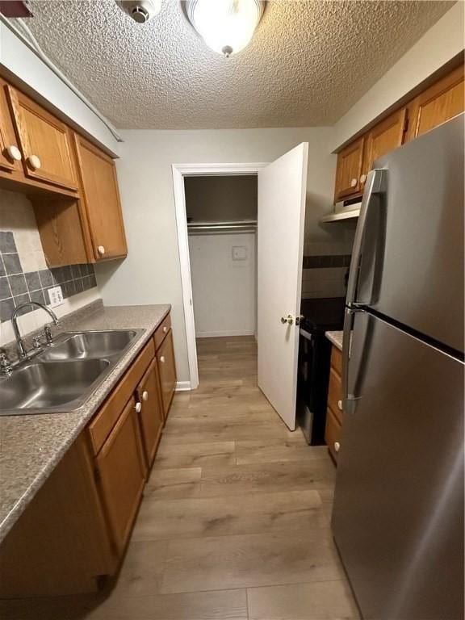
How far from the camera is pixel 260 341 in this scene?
7.38 feet

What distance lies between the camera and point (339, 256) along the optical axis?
2.18 meters

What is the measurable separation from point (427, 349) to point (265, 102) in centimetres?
174

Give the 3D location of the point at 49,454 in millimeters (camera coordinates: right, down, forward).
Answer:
(-517, 410, 676)

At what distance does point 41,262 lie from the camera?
59.7 inches

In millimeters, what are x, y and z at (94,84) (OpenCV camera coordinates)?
(-756, -1232, 1305)

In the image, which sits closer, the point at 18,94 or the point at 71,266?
the point at 18,94

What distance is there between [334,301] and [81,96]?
2220 mm

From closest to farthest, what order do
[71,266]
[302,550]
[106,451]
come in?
[106,451]
[302,550]
[71,266]

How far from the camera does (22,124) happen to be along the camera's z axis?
3.42 feet

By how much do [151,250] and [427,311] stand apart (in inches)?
78.8

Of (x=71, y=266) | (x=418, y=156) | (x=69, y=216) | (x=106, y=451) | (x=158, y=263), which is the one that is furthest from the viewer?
(x=158, y=263)

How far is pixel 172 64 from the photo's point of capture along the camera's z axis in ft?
3.83

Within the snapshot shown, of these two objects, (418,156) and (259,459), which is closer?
(418,156)

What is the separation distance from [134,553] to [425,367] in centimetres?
153

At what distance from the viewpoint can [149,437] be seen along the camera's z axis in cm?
150

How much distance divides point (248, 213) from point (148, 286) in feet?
5.98

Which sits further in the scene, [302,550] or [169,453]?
[169,453]

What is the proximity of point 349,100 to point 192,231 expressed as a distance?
211 centimetres

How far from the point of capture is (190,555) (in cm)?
115

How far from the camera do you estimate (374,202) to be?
729mm

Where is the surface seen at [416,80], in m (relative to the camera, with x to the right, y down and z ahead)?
(0.84, -1.05, 1.10)

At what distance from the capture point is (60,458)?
68 centimetres
